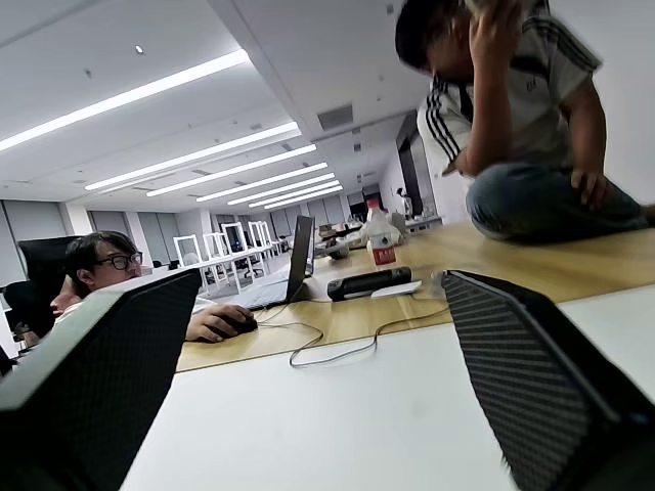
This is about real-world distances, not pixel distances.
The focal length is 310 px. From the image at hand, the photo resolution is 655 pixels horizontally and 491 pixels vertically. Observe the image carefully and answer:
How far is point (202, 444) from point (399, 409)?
0.629ft

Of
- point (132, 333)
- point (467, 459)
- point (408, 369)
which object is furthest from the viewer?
point (408, 369)

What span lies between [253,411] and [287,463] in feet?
0.326

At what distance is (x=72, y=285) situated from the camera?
0.957 meters

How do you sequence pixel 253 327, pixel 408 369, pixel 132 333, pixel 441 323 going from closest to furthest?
pixel 132 333
pixel 408 369
pixel 441 323
pixel 253 327

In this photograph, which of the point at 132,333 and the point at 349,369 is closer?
the point at 132,333

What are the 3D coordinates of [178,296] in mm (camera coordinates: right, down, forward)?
(-39, 9, 81)

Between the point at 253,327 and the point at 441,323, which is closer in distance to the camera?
the point at 441,323

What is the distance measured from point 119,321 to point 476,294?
0.080 m

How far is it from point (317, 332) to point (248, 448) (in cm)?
26.0

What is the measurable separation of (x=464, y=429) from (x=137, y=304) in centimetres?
25.4

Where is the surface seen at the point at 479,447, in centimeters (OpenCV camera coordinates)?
(10.6, 13.0, 21.7)

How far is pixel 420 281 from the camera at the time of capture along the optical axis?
0.677 metres

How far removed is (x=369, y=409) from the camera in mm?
289

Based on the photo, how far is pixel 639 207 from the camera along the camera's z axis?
0.721 m

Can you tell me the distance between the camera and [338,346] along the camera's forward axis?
1.471ft

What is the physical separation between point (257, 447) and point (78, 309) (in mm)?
264

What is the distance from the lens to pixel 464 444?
22.4 centimetres

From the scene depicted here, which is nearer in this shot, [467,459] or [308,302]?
[467,459]

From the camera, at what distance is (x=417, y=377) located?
32.1 cm

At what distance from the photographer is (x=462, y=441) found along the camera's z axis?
227 millimetres

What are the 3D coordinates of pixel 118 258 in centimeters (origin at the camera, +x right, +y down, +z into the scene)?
(-66.6, -1.2, 98.4)

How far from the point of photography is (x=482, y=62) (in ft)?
2.381
